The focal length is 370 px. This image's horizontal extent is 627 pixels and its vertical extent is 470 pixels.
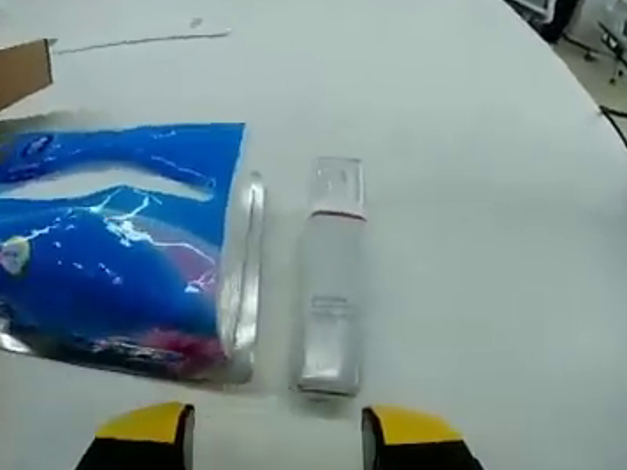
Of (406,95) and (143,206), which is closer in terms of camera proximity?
(143,206)

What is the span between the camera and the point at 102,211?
11.8 cm

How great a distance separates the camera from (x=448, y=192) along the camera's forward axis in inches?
8.93

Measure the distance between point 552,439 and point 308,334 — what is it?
14.8cm

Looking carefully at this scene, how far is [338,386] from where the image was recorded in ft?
0.431

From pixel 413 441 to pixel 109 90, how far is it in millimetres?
322

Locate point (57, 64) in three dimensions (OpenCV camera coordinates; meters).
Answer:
(-0.267, -0.189, 0.296)

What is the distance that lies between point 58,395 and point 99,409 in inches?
0.95

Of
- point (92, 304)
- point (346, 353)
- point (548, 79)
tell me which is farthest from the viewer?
point (548, 79)

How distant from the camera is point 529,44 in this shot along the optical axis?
410 mm

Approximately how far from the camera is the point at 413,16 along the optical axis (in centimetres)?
39.1

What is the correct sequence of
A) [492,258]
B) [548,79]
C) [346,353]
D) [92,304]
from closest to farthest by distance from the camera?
1. [92,304]
2. [346,353]
3. [492,258]
4. [548,79]

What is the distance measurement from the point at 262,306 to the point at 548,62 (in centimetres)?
48.8

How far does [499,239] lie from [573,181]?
122mm

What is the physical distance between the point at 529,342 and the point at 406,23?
1.192ft

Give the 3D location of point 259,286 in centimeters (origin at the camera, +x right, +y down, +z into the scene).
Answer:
(-2.6, 2.5, 17.9)

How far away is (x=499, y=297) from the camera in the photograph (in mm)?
188

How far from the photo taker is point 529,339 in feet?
0.576

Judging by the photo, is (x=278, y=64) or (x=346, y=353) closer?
(x=346, y=353)

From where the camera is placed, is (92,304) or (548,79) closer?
(92,304)

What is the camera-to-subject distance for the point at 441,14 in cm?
41.1

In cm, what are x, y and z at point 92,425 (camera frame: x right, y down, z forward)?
(-9.8, 8.8, 13.1)

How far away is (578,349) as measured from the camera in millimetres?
173
